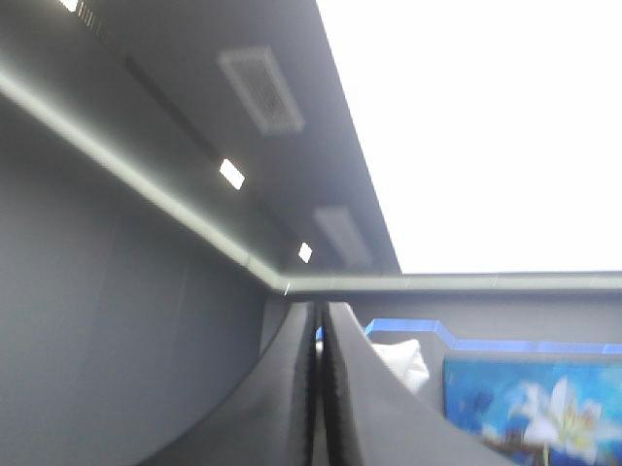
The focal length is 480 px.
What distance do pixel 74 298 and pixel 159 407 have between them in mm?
1391

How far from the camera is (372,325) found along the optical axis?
593.5cm

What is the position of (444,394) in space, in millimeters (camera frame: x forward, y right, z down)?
(5402, 1506, 2060)

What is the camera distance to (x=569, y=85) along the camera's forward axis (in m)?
2.36

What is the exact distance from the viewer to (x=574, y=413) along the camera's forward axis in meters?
5.00

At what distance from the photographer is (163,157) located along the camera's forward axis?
3.71m

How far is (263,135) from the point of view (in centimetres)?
331.4

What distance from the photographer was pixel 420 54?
2.33m

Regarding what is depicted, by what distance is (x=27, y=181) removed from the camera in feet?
9.32

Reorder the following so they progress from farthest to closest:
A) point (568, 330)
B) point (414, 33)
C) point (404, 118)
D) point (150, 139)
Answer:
point (568, 330)
point (150, 139)
point (404, 118)
point (414, 33)

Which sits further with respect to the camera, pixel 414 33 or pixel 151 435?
pixel 151 435

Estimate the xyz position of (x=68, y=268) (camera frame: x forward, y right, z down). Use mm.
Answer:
(3094, -1542, 371)

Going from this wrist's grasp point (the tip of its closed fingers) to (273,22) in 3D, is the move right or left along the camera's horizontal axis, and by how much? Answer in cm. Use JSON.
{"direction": "left", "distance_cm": 17.7}

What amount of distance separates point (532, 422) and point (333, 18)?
15.653 ft

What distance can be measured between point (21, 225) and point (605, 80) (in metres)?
3.17

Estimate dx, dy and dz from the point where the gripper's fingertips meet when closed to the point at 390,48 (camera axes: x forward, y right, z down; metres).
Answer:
(2.195, 0.385, -0.814)

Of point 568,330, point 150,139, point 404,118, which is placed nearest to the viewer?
point 404,118

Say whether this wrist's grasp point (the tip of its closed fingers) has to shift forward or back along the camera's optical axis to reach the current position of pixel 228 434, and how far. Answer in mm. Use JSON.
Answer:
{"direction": "back", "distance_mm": 56}

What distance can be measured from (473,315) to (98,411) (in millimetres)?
4133

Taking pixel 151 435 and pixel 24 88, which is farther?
pixel 151 435

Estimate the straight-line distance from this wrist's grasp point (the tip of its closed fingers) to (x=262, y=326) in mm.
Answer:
6360

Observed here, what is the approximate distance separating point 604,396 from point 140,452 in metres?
4.51

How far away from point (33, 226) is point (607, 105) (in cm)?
322.8

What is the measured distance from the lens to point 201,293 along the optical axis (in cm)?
479.4

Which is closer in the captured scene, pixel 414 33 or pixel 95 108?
pixel 414 33

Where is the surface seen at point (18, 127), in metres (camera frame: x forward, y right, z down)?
(2.809, -1.685, -0.481)

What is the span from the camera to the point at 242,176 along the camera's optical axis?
3918mm
